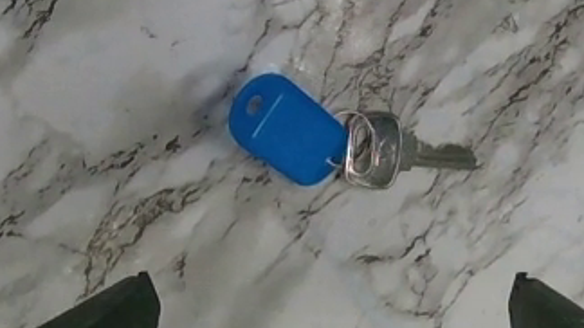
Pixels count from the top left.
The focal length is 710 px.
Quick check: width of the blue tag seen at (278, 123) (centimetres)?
2.1 centimetres.
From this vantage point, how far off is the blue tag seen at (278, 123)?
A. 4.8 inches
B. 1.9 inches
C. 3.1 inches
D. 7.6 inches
D
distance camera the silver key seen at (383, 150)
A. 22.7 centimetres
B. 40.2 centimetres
A
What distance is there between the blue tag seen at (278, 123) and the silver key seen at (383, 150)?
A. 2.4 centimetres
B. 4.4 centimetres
B
